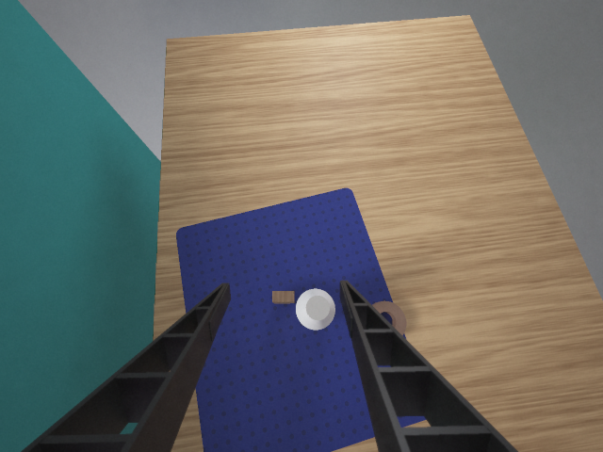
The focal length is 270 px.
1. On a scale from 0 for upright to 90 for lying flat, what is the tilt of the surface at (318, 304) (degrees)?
90
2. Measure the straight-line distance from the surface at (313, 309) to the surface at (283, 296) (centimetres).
11.6
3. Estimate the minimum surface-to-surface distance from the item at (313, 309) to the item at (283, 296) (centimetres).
0.5
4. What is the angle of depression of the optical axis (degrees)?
71
